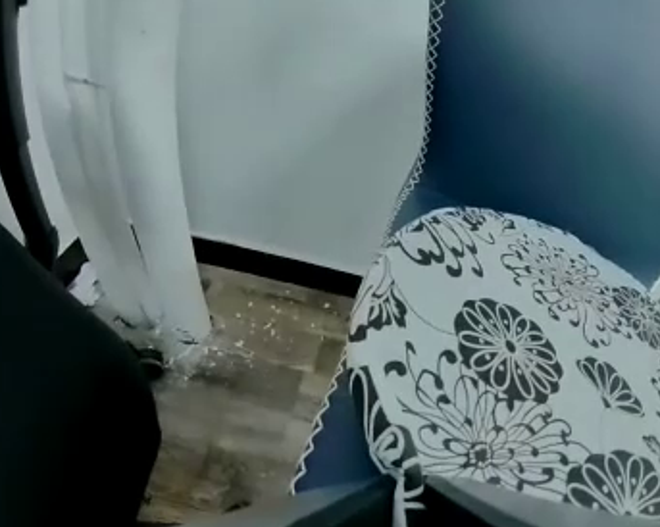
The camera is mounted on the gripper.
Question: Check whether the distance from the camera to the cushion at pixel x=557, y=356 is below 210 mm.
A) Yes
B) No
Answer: A

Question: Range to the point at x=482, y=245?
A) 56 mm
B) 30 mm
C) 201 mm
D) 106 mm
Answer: C

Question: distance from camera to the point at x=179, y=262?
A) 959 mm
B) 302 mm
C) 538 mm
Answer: C

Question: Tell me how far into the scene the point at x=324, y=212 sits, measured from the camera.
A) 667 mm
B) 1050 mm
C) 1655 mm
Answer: A

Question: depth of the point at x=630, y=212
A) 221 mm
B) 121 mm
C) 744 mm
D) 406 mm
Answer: A

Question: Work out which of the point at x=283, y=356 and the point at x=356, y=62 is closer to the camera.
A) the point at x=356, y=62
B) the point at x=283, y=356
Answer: A

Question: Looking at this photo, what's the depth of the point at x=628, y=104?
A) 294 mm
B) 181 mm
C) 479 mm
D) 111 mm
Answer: B

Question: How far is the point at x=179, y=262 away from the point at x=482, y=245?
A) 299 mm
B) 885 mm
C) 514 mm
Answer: C

